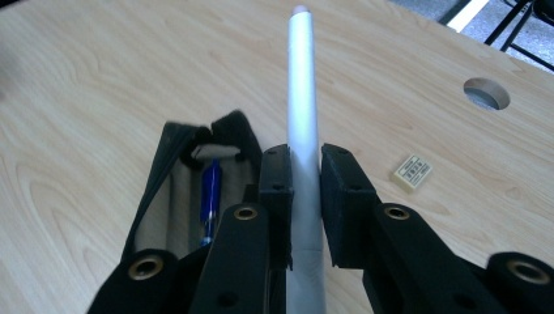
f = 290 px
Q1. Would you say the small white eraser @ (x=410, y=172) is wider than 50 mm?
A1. Nope.

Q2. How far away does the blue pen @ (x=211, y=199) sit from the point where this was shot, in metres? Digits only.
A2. 0.245

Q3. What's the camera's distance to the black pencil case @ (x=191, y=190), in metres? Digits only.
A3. 0.253

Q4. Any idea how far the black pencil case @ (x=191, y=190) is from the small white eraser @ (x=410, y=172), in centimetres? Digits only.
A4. 19.6

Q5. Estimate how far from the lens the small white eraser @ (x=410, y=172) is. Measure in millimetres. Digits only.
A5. 253

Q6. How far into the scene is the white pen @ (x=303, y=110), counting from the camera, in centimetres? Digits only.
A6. 12.4

